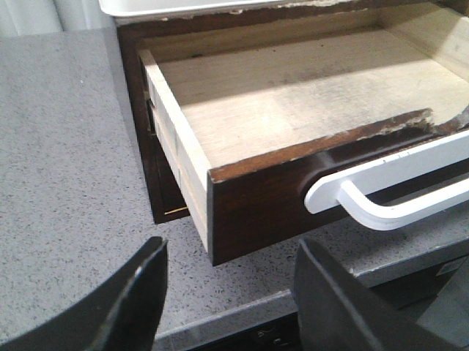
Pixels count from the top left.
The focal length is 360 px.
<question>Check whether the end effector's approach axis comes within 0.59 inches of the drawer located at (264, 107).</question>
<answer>no</answer>
